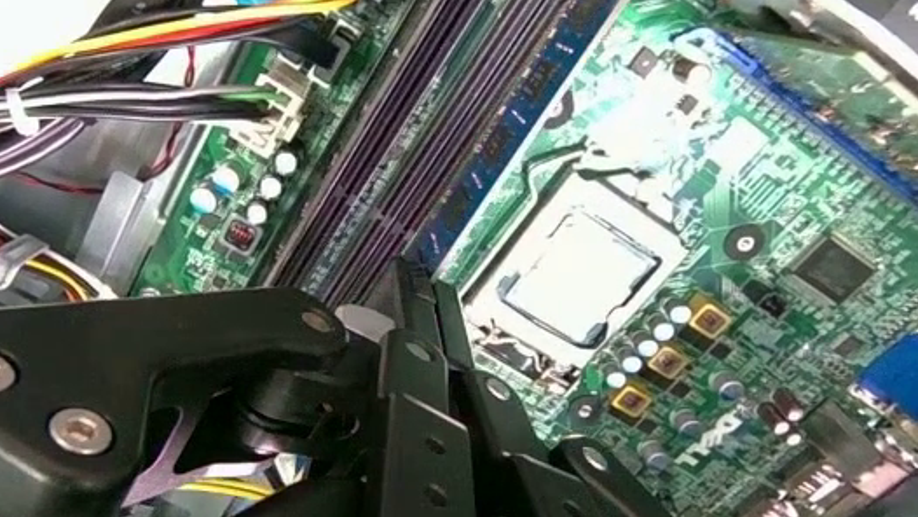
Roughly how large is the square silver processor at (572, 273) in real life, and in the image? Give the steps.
Actual span ~ 5.5 cm
Edges: (516, 340), (633, 203)
Apparent span = sqrt((633 - 516)**2 + (340 - 203)**2) = 180 px
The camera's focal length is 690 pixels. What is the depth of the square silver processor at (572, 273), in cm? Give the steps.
Depth = focal length * actual span / apparent span = 690 * 5.5 / 180 = 21.1 cm
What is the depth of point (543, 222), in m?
0.21
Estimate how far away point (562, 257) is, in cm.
21.1
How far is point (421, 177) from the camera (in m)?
0.20
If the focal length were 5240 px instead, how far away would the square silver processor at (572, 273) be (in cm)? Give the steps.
Depth = focal length * actual span / apparent span = 5240 * 5.5 / 180 = 160.1 cm
